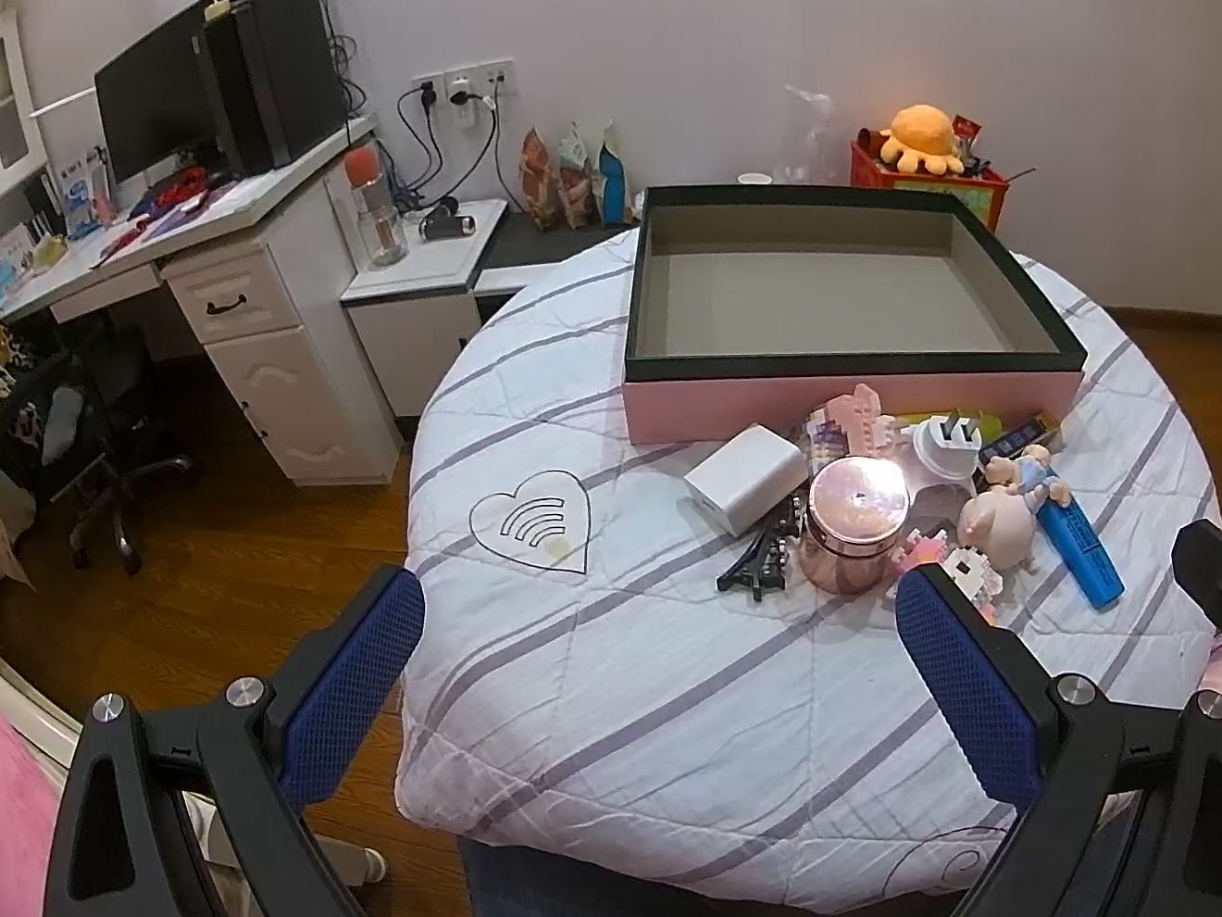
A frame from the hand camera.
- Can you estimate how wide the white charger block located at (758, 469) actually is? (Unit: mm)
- approximately 54 mm
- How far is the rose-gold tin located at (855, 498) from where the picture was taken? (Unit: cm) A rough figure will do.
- approximately 23 cm
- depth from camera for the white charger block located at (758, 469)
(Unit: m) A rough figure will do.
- approximately 0.27 m
